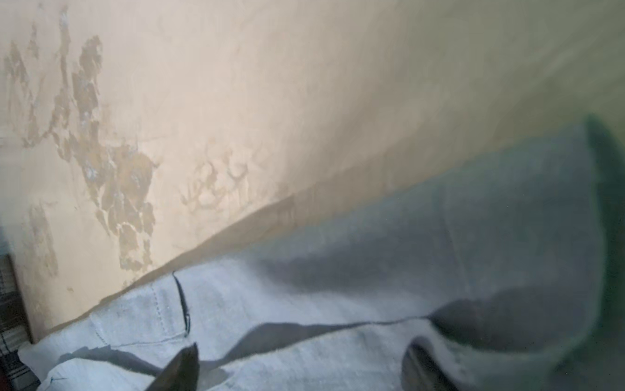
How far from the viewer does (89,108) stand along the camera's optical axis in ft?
0.702

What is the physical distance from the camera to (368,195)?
0.102 meters

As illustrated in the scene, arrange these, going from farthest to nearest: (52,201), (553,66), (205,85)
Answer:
(52,201)
(205,85)
(553,66)

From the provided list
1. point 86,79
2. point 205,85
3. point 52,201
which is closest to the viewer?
point 205,85

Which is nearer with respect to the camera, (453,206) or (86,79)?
(453,206)

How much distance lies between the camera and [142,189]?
186mm

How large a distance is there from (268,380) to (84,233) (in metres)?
0.211

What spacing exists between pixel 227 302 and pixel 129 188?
0.344 ft

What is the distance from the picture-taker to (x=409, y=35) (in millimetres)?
87

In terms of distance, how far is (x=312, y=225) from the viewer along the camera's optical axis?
11.3 centimetres

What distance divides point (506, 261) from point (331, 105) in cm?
6.5

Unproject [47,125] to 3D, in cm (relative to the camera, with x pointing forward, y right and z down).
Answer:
(27.0, -23.7, -5.9)

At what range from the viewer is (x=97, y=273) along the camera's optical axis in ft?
0.815

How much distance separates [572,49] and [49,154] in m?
0.365

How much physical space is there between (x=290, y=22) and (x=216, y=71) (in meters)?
0.042

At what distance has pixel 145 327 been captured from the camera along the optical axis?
20.2 centimetres

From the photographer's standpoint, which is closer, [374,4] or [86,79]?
[374,4]

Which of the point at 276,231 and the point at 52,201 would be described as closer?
the point at 276,231

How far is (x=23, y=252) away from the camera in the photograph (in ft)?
1.294

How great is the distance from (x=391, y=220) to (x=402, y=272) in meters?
0.015

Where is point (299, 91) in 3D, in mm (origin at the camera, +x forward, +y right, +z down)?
(111, -5, -35)

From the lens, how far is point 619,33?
0.213 feet

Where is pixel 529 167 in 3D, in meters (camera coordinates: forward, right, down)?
(0.074, 0.049, -0.006)
